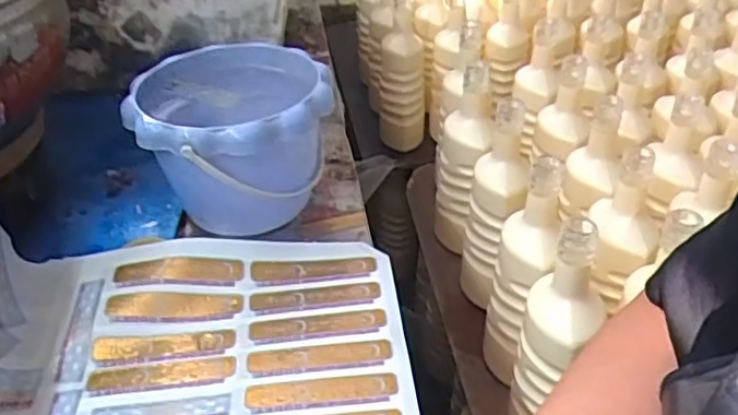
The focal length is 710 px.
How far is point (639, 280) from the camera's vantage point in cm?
66.1

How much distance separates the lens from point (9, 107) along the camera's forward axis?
475mm

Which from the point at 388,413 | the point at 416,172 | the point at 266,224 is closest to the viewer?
the point at 388,413

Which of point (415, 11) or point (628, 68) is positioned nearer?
point (628, 68)

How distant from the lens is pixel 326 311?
0.494 m

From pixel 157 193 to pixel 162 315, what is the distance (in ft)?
0.467

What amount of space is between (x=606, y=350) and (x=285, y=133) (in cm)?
26.4

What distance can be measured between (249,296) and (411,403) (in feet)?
0.475

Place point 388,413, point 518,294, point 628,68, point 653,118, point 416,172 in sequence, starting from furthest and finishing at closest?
point 416,172, point 653,118, point 628,68, point 518,294, point 388,413

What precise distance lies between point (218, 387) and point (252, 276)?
3.78 inches

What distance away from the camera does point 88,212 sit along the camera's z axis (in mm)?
586

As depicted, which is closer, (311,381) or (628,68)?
(311,381)

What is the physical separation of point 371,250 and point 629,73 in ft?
1.689

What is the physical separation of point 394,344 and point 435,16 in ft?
2.952

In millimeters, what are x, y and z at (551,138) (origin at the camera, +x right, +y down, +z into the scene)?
(225, -85, 880)

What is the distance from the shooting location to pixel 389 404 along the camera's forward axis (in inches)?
16.85

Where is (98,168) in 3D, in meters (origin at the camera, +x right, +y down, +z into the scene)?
(-0.238, -0.034, 0.630)

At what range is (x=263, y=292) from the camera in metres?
0.510

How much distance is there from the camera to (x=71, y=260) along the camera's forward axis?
0.523m

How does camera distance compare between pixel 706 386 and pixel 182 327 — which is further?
pixel 182 327

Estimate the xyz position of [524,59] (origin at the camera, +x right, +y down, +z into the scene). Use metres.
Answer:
(0.260, -0.248, 1.194)

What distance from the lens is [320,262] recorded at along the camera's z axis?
0.535 metres

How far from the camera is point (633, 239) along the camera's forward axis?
697 millimetres
